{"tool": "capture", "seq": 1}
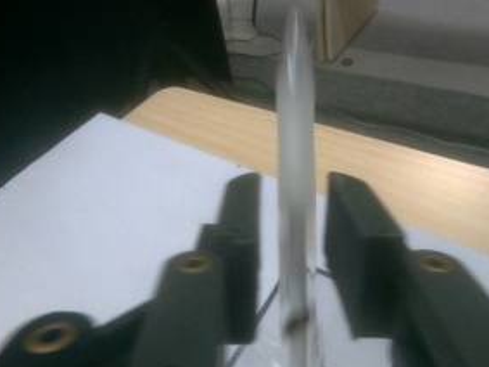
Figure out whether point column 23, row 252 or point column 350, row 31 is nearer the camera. Should be point column 23, row 252.
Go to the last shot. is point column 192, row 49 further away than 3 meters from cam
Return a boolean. False
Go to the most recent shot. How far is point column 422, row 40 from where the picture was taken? Roughly 1.634 meters.
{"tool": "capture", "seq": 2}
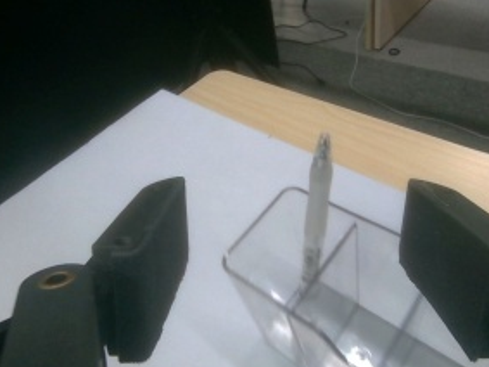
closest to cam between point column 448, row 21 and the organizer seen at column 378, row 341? Closer: the organizer seen at column 378, row 341
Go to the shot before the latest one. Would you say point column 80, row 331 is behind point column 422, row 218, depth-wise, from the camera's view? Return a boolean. False
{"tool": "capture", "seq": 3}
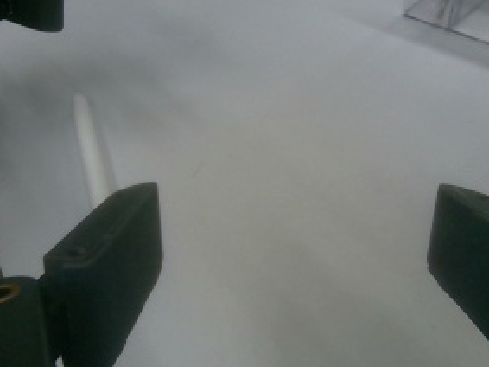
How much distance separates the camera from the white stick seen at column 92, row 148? Looks like 0.261 meters.
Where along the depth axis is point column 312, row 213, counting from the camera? I'd estimate 0.203 meters.
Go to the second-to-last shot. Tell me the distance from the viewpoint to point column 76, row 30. Looks like 0.915 meters.
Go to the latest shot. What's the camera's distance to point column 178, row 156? Roughly 0.247 meters.
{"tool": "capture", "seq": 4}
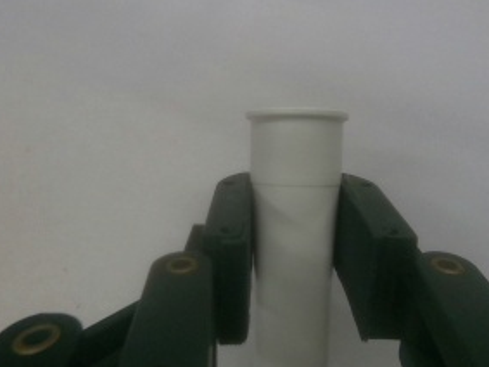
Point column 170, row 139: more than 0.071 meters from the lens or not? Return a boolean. True
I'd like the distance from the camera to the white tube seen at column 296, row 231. I'd say 0.079 meters.
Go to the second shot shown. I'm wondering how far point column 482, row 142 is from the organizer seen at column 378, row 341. Approximately 1.198 meters.
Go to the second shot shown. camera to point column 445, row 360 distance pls Its depth is about 0.224 meters.
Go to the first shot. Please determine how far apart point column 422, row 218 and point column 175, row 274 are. roughly 0.256 meters
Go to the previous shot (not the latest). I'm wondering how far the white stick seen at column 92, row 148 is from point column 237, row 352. Estimated: 0.170 meters.
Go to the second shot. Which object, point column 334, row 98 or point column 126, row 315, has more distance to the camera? Point column 334, row 98 is more distant.
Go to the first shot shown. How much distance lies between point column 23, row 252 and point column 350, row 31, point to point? I'd say 1.708 meters.
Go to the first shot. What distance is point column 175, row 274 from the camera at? Approximately 0.069 meters.
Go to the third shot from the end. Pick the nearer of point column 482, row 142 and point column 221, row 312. It looks like point column 221, row 312 is nearer.
